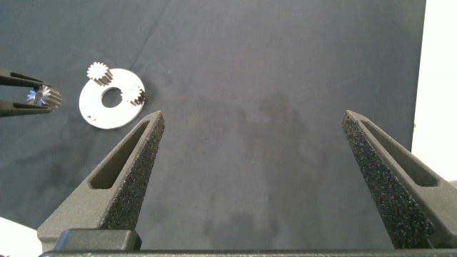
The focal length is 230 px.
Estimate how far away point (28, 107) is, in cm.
34.5
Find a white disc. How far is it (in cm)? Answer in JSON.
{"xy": [103, 117], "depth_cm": 48.2}
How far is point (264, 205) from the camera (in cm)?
42.9
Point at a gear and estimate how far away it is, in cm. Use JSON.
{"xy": [98, 72], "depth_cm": 48.0}
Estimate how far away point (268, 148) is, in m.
0.462
